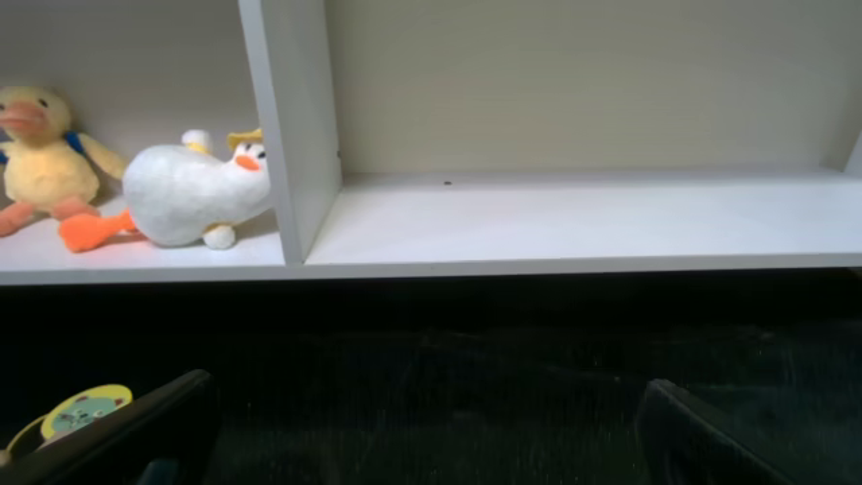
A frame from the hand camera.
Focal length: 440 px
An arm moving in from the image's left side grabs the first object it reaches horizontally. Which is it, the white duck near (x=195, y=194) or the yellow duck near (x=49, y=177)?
the yellow duck
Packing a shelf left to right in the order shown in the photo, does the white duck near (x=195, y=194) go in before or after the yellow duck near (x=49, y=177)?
after
